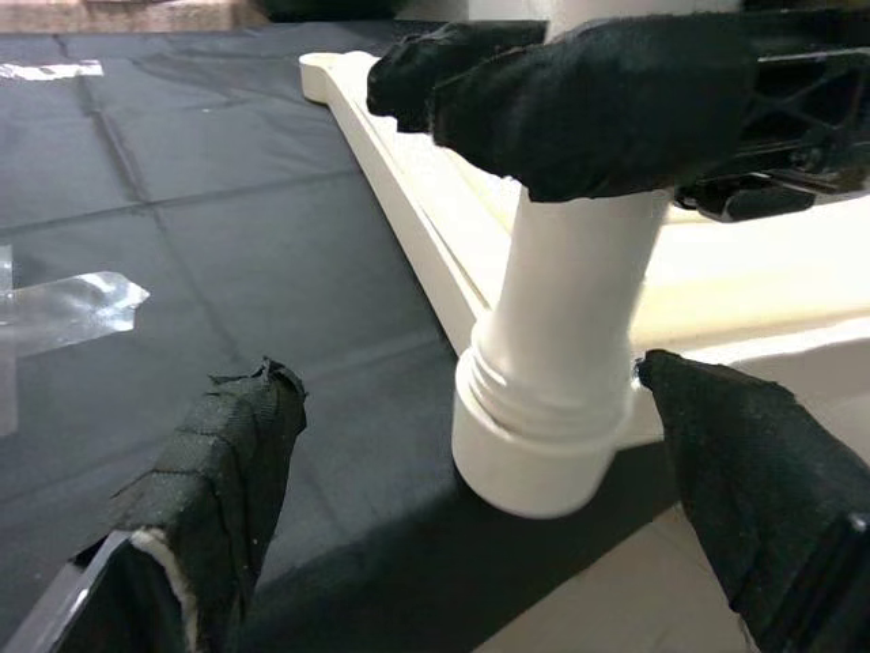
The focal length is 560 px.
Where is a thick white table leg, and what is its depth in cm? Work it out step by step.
Position in the image: (545, 367)
Endpoints: (474, 331), (629, 360)
Size in the image = √((629 - 474)² + (360 - 331)²) = 158 px
True size ≈ 4.7 cm
Depth = focal length · true size / size in the image = 560 · 4.7 / 158 = 16.7 cm
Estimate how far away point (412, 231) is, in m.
0.302
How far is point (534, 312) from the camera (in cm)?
15.2
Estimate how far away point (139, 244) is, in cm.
31.9
